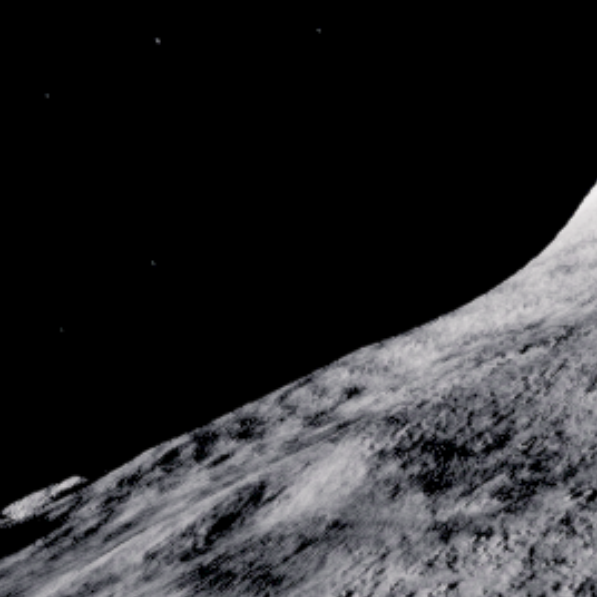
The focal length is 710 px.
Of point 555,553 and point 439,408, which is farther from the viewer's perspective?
point 439,408

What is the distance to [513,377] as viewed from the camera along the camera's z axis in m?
62.7

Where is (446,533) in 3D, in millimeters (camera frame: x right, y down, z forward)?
(5737, 9430, 27280)

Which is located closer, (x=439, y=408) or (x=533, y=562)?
(x=533, y=562)

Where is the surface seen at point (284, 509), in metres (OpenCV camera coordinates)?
(-1.20, 16.62, 53.02)

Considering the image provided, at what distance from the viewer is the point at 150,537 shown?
221 ft

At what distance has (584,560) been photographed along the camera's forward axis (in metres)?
18.1

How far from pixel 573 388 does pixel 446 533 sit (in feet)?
84.7

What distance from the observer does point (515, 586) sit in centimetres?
1821

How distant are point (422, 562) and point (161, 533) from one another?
158 feet

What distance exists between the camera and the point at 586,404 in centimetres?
4383

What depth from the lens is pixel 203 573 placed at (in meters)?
40.1

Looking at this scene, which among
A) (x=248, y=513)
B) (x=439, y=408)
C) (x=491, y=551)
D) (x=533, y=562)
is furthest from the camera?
(x=439, y=408)

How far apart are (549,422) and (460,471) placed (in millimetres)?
6896

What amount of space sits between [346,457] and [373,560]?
33.2 metres

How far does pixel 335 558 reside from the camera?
31.1m

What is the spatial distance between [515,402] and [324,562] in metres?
26.2

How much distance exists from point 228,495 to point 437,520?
44.4 meters

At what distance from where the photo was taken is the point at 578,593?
15.8 meters

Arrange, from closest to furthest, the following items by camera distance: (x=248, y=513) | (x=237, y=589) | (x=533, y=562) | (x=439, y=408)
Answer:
(x=533, y=562) < (x=237, y=589) < (x=248, y=513) < (x=439, y=408)

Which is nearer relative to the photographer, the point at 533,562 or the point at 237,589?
the point at 533,562

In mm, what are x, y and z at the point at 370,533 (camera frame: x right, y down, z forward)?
(3461, 11702, 33632)

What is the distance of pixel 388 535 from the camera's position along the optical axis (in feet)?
103
